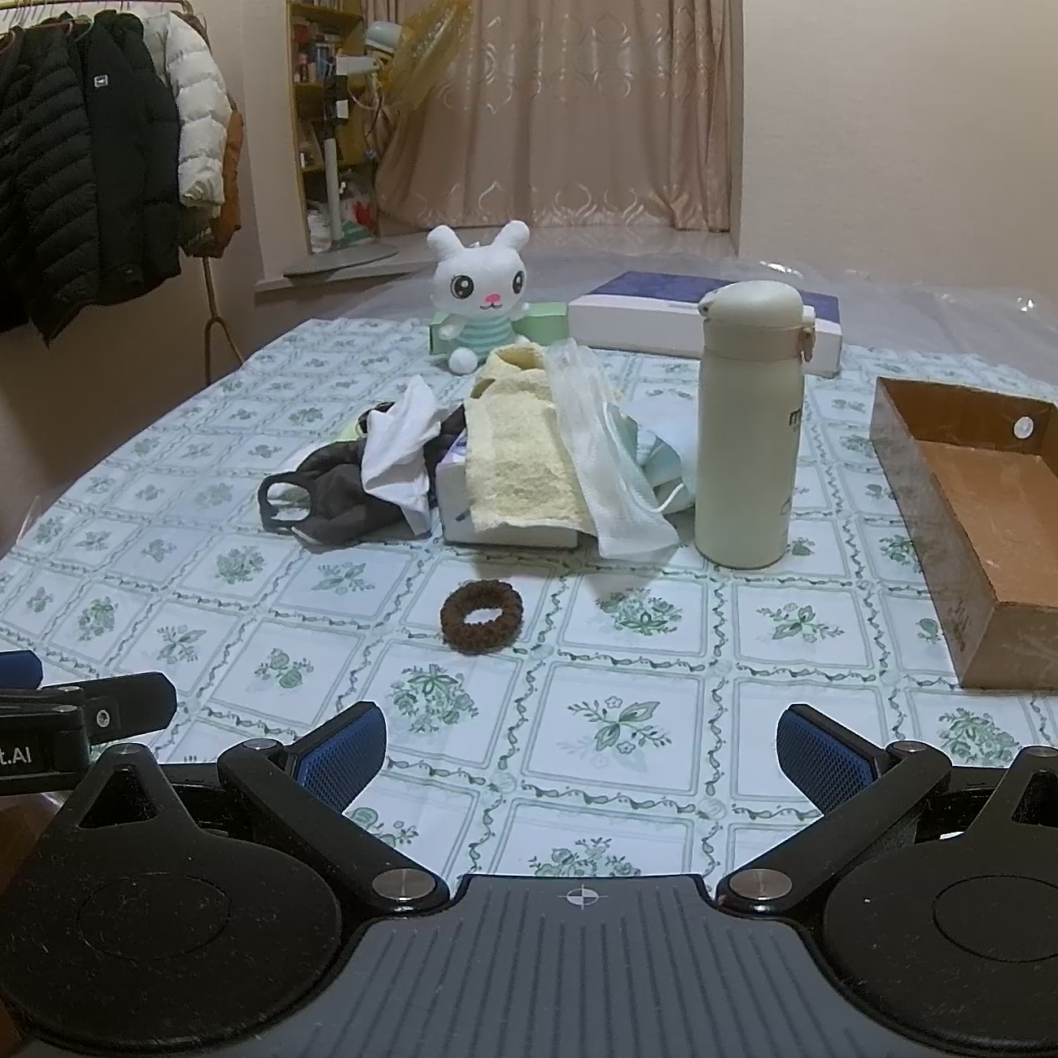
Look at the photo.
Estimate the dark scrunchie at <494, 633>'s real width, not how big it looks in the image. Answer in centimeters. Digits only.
4.8
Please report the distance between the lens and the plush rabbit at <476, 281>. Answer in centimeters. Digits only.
64.2
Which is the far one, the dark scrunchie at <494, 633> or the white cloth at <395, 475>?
white cloth
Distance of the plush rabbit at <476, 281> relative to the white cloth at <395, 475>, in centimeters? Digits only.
34.8
